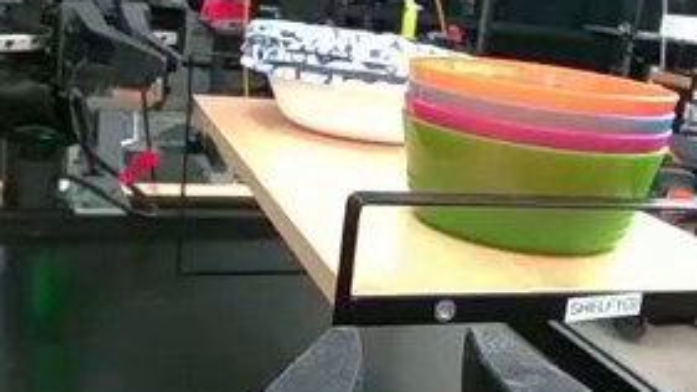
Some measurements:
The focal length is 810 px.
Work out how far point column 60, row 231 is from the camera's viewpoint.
Approximately 27.9 inches
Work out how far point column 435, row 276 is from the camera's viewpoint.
Approximately 10.6 inches
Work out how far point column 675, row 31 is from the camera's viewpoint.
Approximately 161.3 inches
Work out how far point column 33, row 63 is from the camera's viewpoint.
Approximately 26.1 inches
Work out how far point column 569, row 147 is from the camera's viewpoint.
Approximately 12.2 inches
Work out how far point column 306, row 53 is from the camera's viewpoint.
Approximately 18.7 inches
